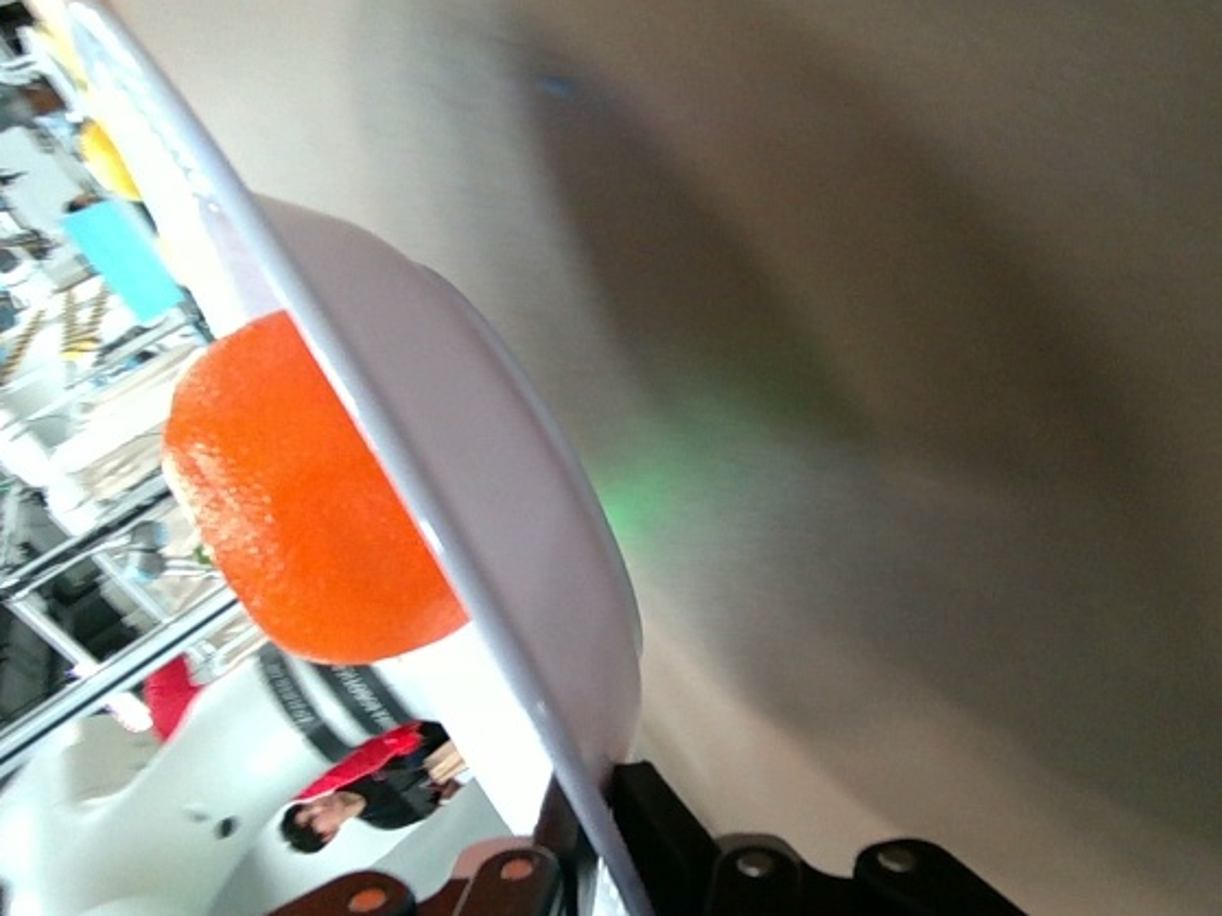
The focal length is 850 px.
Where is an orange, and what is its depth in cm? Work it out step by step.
Location: (287, 495)
Endpoints: (203, 354), (382, 658)
Size in the image = √((382 - 203)² + (658 - 354)²) = 353 px
Physical size ≈ 6.3 cm
Distance from the camera = focal length × physical size / size in the image = 850 × 6.3 / 353 = 15.2 cm
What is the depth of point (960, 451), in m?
0.12
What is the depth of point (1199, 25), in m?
0.07
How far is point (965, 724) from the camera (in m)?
0.17
